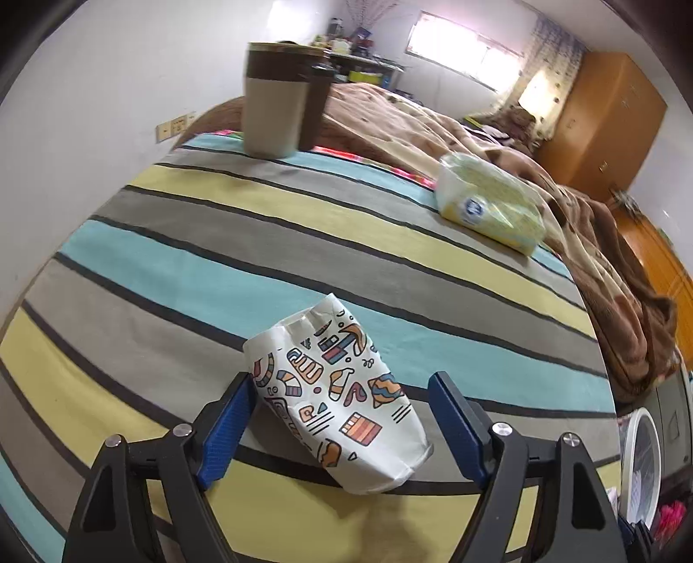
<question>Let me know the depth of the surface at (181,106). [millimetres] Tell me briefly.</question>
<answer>Roughly 788 millimeters from the viewpoint.</answer>
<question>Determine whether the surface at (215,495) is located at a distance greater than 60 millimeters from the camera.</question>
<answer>yes</answer>
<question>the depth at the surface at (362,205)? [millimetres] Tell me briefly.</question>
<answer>The depth is 228 millimeters.</answer>
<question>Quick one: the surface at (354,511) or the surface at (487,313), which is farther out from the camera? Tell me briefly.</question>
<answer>The farther one is the surface at (487,313).</answer>
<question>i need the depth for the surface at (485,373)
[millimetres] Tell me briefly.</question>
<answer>About 152 millimeters from the camera.</answer>
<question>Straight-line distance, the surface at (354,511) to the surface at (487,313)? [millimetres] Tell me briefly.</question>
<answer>Best guess: 166 millimeters.</answer>
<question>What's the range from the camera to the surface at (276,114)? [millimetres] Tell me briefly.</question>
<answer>Estimated at 198 millimeters.</answer>
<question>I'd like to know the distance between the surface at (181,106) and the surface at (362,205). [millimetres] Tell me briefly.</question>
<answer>approx 1242 millimeters</answer>
